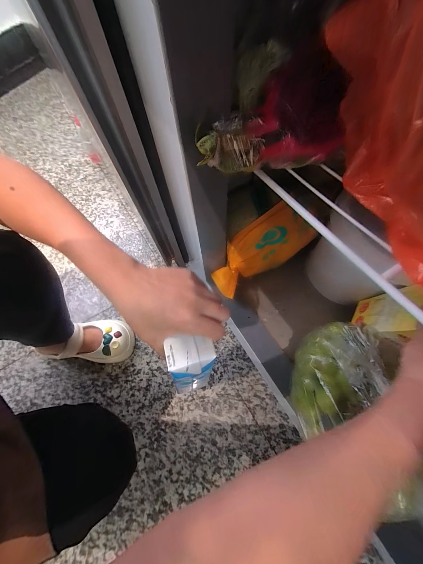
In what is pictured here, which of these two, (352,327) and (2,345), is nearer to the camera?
(352,327)

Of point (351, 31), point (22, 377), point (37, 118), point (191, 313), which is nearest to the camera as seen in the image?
point (351, 31)

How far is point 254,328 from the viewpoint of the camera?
418 mm

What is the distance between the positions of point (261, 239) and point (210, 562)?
35.7 cm

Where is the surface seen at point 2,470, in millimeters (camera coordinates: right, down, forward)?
(-236, 214, 235)

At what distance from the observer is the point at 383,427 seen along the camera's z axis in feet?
0.538

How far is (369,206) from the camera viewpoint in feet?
0.564

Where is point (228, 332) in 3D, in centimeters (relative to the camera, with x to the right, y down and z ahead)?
(5.1, 14.7, 60.3)

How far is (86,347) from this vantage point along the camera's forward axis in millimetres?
545

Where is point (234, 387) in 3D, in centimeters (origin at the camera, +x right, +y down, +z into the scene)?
(6.1, 27.9, 54.6)

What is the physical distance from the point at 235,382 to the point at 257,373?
6.2 cm

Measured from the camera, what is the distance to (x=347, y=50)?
0.131 metres

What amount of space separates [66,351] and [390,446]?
0.609 meters

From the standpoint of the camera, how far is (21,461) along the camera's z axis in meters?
0.240

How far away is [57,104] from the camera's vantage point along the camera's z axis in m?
1.092

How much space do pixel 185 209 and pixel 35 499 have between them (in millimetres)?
402

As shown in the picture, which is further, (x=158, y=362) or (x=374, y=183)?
(x=158, y=362)

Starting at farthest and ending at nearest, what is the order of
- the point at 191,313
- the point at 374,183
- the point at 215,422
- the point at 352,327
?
the point at 215,422, the point at 352,327, the point at 191,313, the point at 374,183

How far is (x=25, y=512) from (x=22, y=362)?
498 mm

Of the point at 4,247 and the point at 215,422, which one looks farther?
the point at 215,422

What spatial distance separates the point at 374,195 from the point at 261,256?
0.226m

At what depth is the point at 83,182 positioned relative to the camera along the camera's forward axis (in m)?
0.872

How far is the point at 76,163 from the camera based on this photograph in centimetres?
92.7
